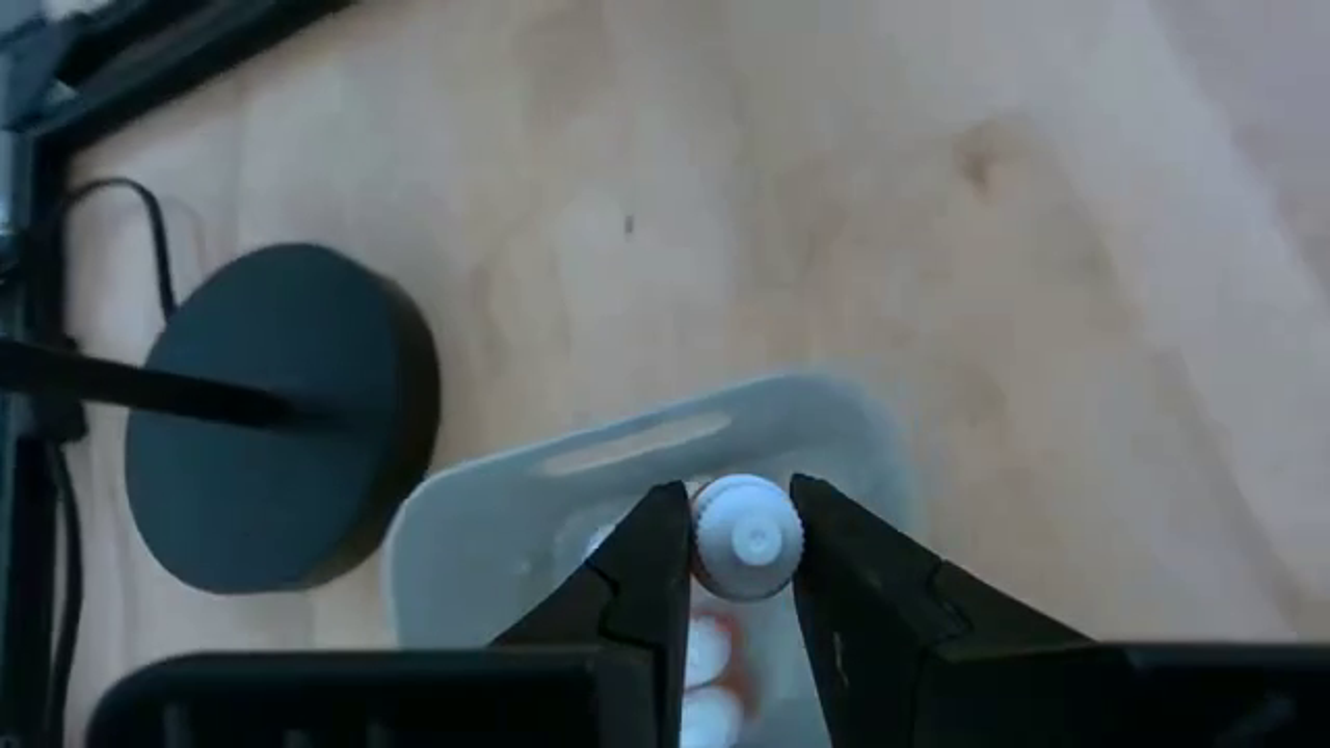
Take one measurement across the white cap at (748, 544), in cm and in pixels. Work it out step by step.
Real size: about 1.6 cm
Edge pixels: (746, 476), (750, 599)
Size in pixels = sqrt((750 - 746)^2 + (599 - 476)^2) = 123 px
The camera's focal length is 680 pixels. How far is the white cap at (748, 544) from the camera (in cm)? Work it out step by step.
Depth = focal length * real size / size in pixels = 680 * 1.6 / 123 = 8.8 cm
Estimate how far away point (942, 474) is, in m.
0.213
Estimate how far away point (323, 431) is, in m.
0.265
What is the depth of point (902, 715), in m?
0.064
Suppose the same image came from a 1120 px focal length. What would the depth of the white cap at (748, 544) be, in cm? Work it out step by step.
Depth = focal length * real size / size in pixels = 1120 * 1.6 / 123 = 14.6 cm
